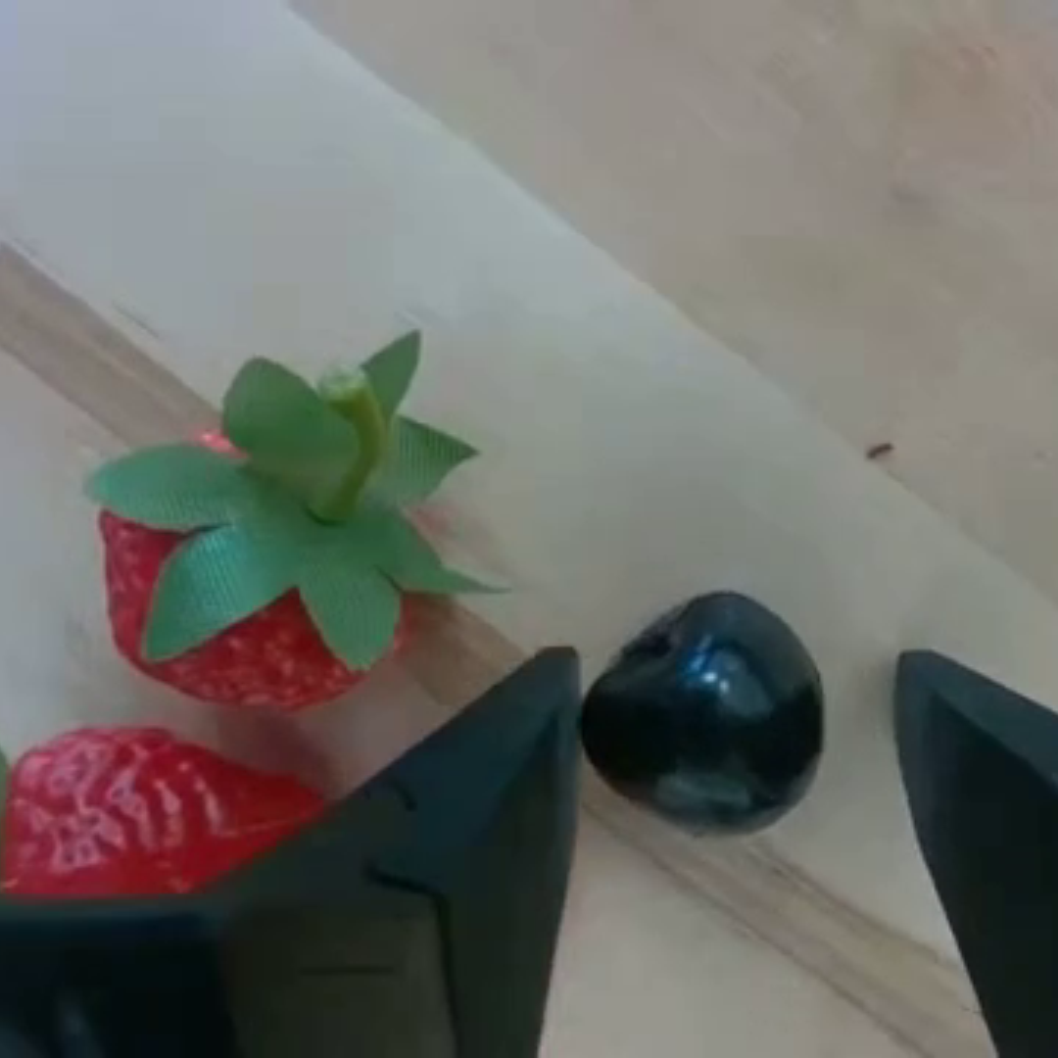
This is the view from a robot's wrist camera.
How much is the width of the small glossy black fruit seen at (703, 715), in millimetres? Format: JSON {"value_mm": 24}
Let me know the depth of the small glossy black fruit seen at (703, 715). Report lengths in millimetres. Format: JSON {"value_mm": 95}
